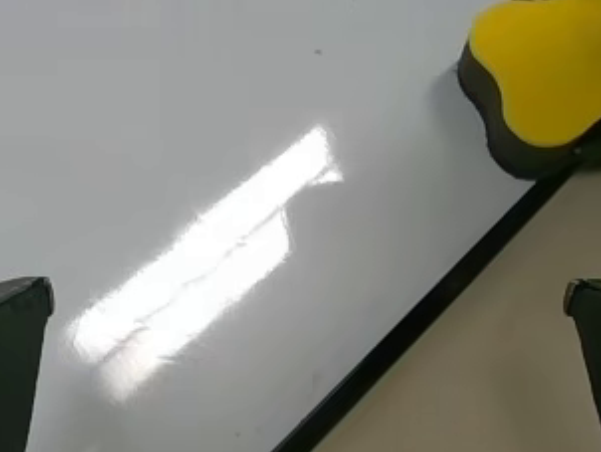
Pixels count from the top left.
Guess how far pixel column 140, row 210 is from the lens.
0.155 meters
Guess how far pixel column 444, row 371 is from the lens.
0.155 meters
Guess how far pixel column 200, row 403 is from the lens.
0.139 meters
Guess how far pixel column 335, row 14 is from the lens.
0.199 meters
Guess how far pixel column 385, row 381 is from the lens.
0.151 meters
Guess how far pixel column 582, row 92 is from the lens.
0.181 meters
